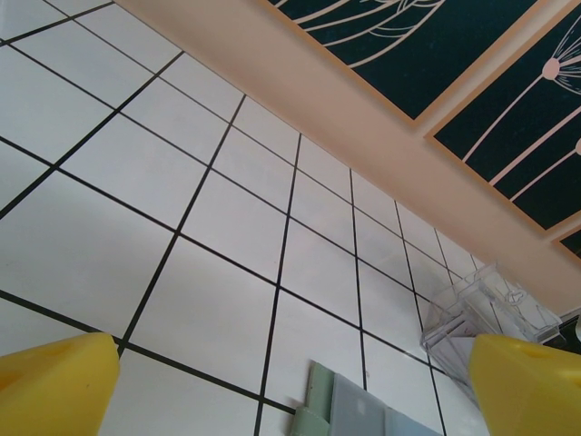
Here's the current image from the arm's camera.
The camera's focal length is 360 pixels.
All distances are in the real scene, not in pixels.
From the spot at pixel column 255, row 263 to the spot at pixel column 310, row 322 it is 0.072 m.
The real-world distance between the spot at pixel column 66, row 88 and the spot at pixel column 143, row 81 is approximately 0.091 m.
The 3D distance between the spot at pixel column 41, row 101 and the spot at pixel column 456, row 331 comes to 0.458 m.
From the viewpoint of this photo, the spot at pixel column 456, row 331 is 0.397 m away.
